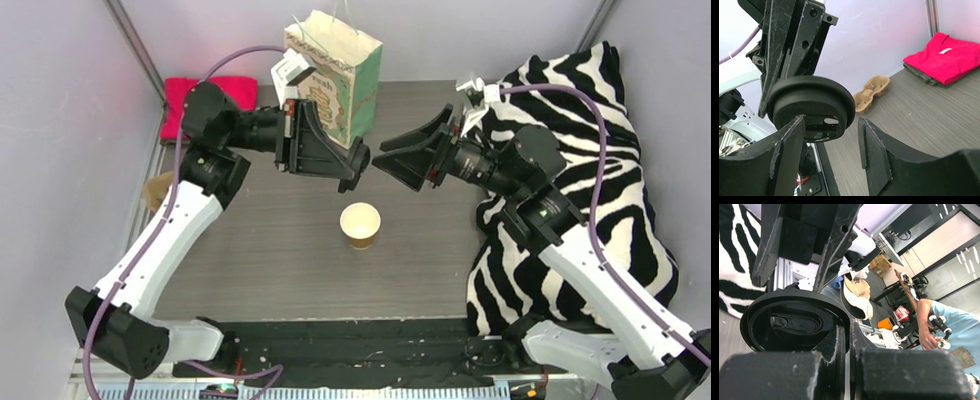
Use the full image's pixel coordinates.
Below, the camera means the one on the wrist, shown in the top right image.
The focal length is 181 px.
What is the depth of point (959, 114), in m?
0.553
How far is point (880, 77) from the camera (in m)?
0.777
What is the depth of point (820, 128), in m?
0.181
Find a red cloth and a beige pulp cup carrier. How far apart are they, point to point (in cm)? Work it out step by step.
Red cloth: at (944, 57), depth ≈ 68.1 cm
Beige pulp cup carrier: at (871, 92), depth ≈ 73.3 cm
Difference in the image plane ≈ 30.2 cm
Depth difference = 73.3 - 68.1 = 5.2 cm
Distance = √(difference in the image plane² + depth difference²) = √(30.2² + 5.2²) = 30.6 cm
